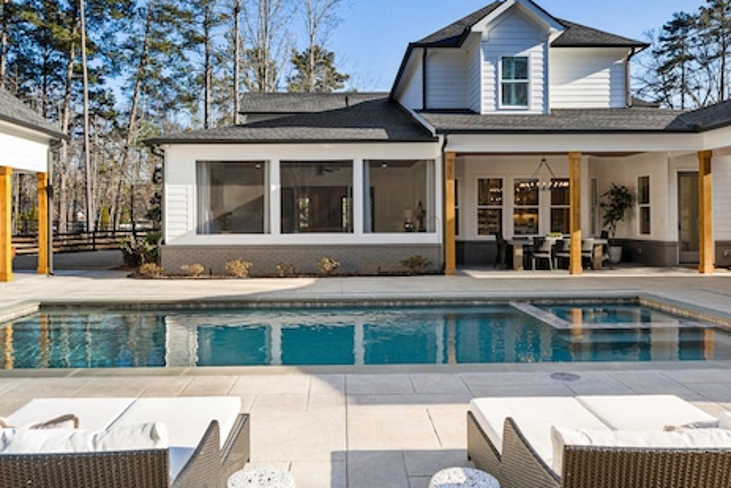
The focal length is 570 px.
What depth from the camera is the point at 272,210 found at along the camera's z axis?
13.2 meters

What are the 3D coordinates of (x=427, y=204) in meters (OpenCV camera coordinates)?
(1.45, -0.94, 13.40)

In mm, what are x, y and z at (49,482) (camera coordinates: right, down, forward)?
(-1003, 755, 1824)

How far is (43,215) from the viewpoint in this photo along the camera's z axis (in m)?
13.5

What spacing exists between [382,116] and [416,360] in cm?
971

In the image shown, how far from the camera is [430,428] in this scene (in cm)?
409

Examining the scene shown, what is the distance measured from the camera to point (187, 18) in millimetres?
26074

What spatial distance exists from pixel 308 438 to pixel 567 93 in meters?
13.8

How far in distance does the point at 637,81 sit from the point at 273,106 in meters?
23.0

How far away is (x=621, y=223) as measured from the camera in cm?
1653

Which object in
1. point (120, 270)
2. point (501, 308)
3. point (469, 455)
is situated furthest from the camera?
point (120, 270)

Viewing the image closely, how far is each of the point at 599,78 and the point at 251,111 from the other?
1011 centimetres

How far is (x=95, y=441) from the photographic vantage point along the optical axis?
6.63ft

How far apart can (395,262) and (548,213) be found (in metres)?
5.25

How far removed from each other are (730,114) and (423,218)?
686cm

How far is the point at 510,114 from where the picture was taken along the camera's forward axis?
548 inches

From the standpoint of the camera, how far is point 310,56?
1012 inches

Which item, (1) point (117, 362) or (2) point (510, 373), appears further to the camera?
(1) point (117, 362)

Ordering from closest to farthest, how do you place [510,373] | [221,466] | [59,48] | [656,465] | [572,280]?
[656,465]
[221,466]
[510,373]
[572,280]
[59,48]

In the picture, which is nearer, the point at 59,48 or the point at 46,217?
the point at 46,217

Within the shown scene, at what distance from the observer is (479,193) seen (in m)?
15.6

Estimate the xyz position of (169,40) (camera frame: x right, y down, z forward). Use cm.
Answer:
(-941, -980, 2657)

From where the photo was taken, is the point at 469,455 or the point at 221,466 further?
the point at 469,455
